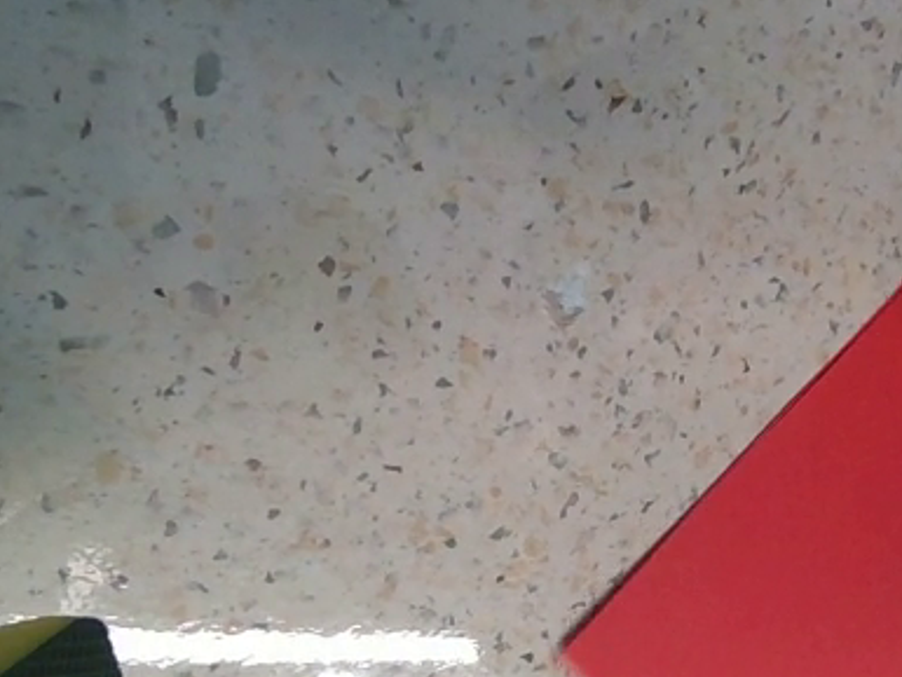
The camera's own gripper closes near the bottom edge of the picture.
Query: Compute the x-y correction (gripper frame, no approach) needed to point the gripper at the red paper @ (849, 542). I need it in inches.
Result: right by 2.6, then down by 2.4
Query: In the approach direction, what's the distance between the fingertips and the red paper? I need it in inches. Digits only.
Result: 3.6
